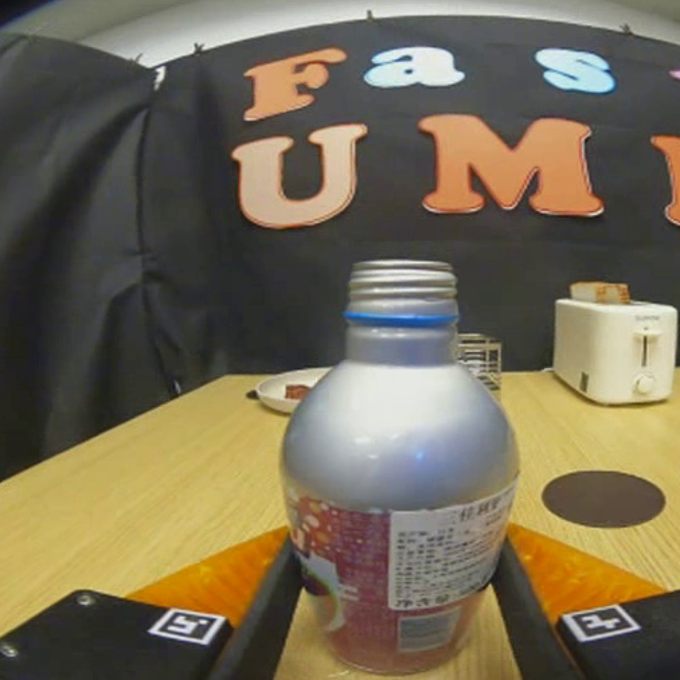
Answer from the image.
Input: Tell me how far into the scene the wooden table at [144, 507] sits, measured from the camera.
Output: It's about 0.314 m away.
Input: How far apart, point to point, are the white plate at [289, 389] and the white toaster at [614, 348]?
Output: About 0.469 m, straight-line.
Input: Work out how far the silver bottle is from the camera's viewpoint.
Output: It's about 0.097 m away.
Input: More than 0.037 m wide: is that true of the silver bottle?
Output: Yes.
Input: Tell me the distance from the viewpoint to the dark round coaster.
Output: Its depth is about 0.303 m.
